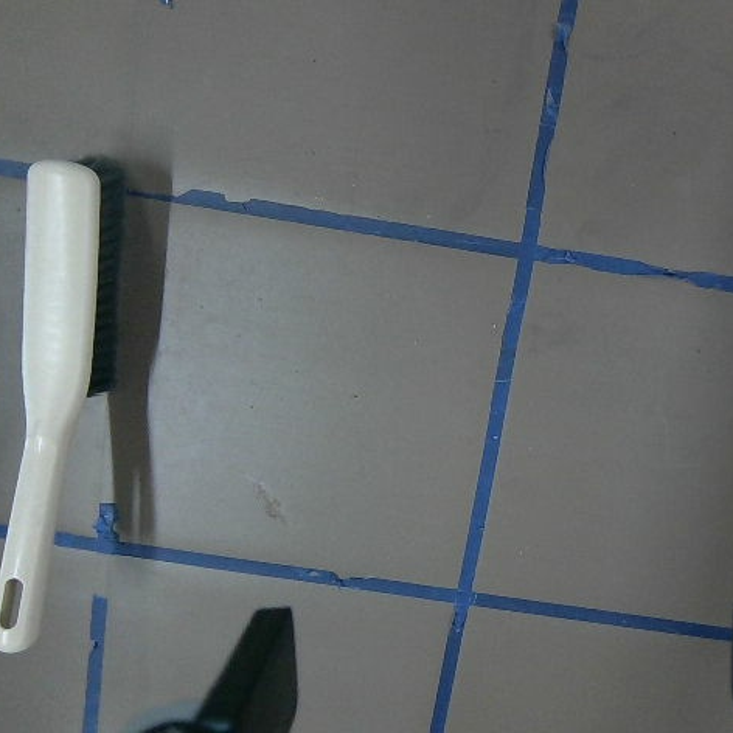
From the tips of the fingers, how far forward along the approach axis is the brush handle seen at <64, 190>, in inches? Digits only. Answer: 9.8
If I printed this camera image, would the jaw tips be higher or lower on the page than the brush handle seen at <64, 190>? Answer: lower
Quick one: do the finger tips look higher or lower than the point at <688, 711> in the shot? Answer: higher
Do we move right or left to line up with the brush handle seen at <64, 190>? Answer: left
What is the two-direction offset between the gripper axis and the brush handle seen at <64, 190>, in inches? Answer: left 8.9 / up 4.9
